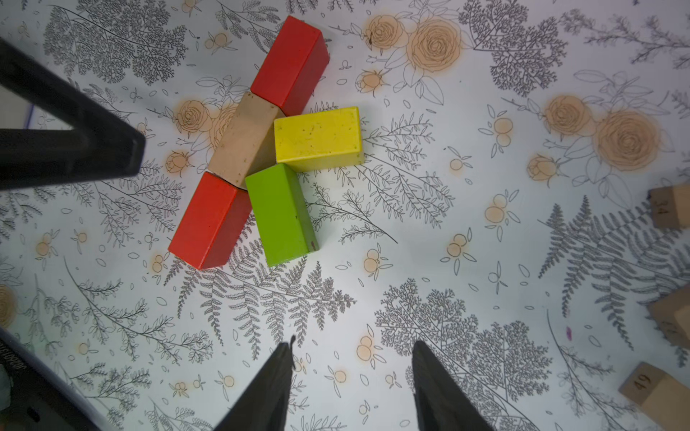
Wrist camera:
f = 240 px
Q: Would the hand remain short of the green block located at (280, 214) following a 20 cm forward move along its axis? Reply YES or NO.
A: NO
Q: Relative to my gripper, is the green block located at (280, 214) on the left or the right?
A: Left
